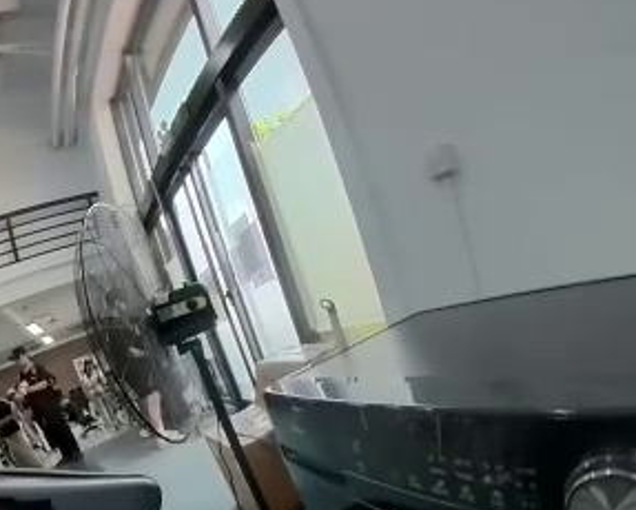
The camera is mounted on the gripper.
In this picture, how far from the camera is the spot at pixel x=187, y=120 in feet?
8.1
Order the spot at pixel x=189, y=202 and the spot at pixel x=258, y=426 by distance to the camera: which is closest?
spot at pixel x=258, y=426
Can you tell me which is farther away, the spot at pixel x=136, y=136 or the spot at pixel x=293, y=225?
spot at pixel x=136, y=136
From the camera, how far is the spot at pixel x=289, y=78 in feet?
6.0
How far back from the lens is the spot at pixel x=351, y=96 in feet?
3.9
distance from the spot at pixel x=136, y=136 to the spot at pixel x=189, y=202 in feet?
4.6
Estimate, in the real 3D scene, the distance from the spot at pixel x=351, y=96 to the spot at pixel x=293, y=225. Answer in feet.
3.0
